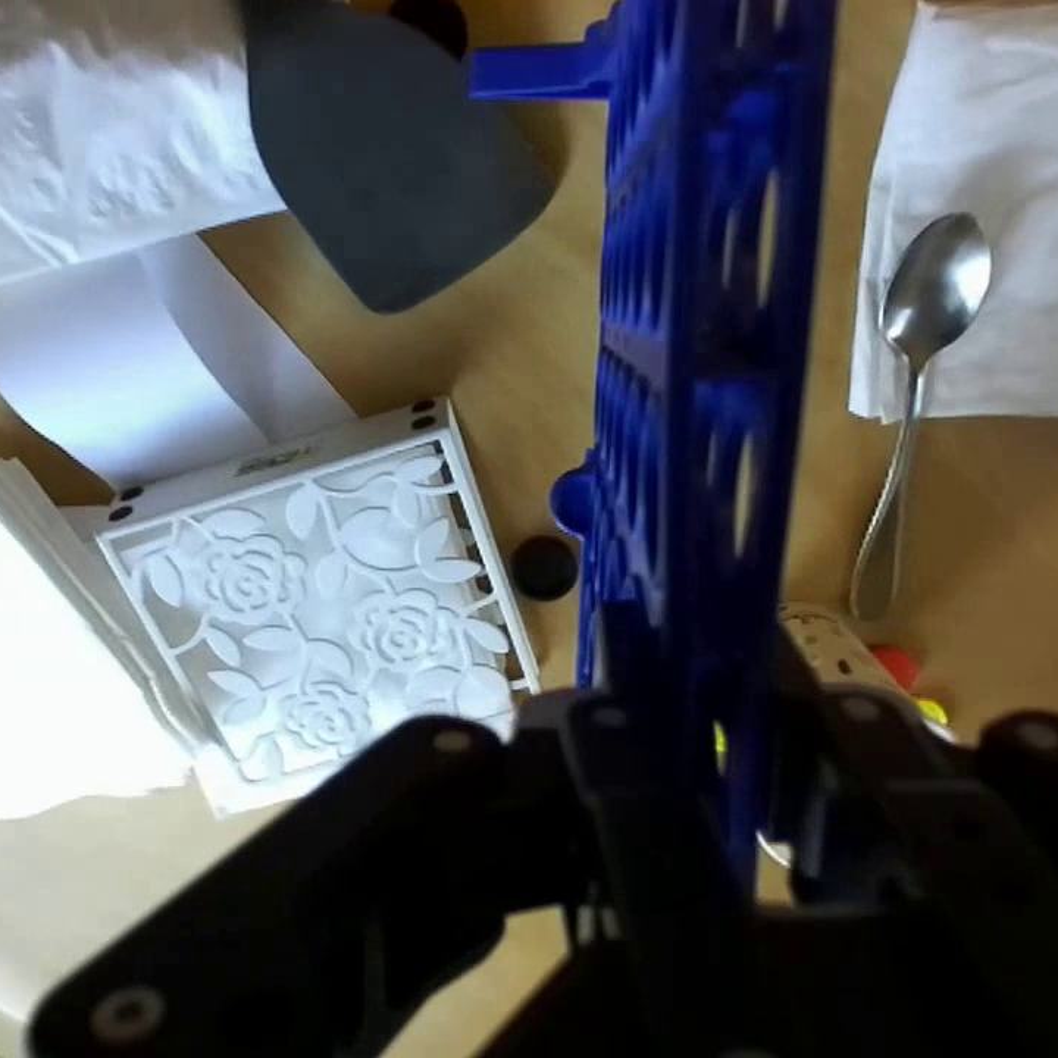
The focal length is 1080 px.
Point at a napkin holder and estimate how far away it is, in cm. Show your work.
Location: (324, 603)
Endpoints: (164, 660), (493, 551)
Apparent size = √((493 − 164)² + (660 − 551)²) = 347 px
Actual size ≈ 15.7 cm
Depth = focal length × actual size / apparent size = 1080 × 15.7 / 347 = 48.9 cm
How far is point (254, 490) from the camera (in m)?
0.452
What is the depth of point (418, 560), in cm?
48.3
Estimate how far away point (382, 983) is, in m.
0.104
